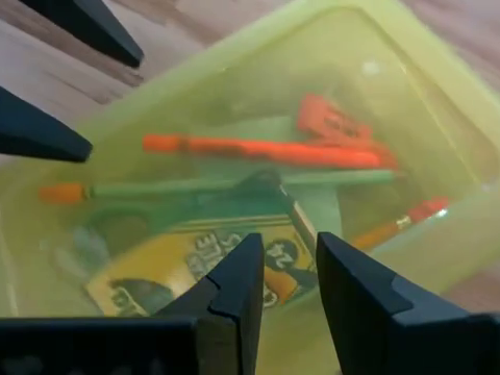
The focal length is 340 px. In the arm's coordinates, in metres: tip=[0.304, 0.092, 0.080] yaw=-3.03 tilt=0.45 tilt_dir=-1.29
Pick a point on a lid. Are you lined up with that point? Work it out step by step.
Lid: pixel (288, 255)
Where the gripper would land: (292, 232)
Error right in the picture ≈ -0.002 m
Error up in the picture ≈ -0.013 m
Picture right, in the arm's axes = (cos(yaw), sin(yaw)) = (cos(-3.03), sin(-3.03)) = (-0.994, -0.111)
Picture up, in the arm's axes = (-sin(yaw), cos(yaw)) = (0.111, -0.994)
Move = error right × picture right + error up × picture up = -0.002 × (-0.994, -0.111) + (-0.013) × (0.111, -0.994) = (0.001, 0.013) m
Target = tip + move = (0.304, 0.092) + (0.001, 0.013) = (0.305, 0.105) m
Distance to move = √(0.001² + 0.013²) = 0.013 m
Lined up (within 0.02 m)? 0.013 < 0.02, so yes
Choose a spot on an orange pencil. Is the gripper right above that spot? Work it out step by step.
Orange pencil: pixel (256, 151)
Where the gripper would land: (292, 232)
Error right in the picture ≈ -0.021 m
Error up in the picture ≈ 0.049 m
Picture right, in the arm's axes = (cos(yaw), sin(yaw)) = (cos(-3.03), sin(-3.03)) = (-0.994, -0.111)
Picture up, in the arm's axes = (-sin(yaw), cos(yaw)) = (0.111, -0.994)
Move = error right × picture right + error up × picture up = -0.021 × (-0.994, -0.111) + 0.049 × (0.111, -0.994) = (0.026, -0.046) m
Target = tip + move = (0.304, 0.092) + (0.026, -0.046) = (0.330, 0.046) m
Distance to move = √(0.026² + (-0.046)²) = 0.053 m
Lined up (within 0.02 m)? 0.053 ≥ 0.02, so no
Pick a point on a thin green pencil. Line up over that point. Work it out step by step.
Thin green pencil: pixel (236, 188)
Where the gripper would land: (292, 232)
Error right in the picture ≈ -0.033 m
Error up in the picture ≈ 0.027 m
Picture right, in the arm's axes = (cos(yaw), sin(yaw)) = (cos(-3.03), sin(-3.03)) = (-0.994, -0.111)
Picture up, in the arm's axes = (-sin(yaw), cos(yaw)) = (0.111, -0.994)
Move = error right × picture right + error up × picture up = -0.033 × (-0.994, -0.111) + 0.027 × (0.111, -0.994) = (0.036, -0.023) m
Target = tip + move = (0.304, 0.092) + (0.036, -0.023) = (0.340, 0.069) m
Distance to move = √(0.036² + (-0.023)²) = 0.043 m
Lined up to begin with (within 0.02 m)? 0.043 ≥ 0.02, so no
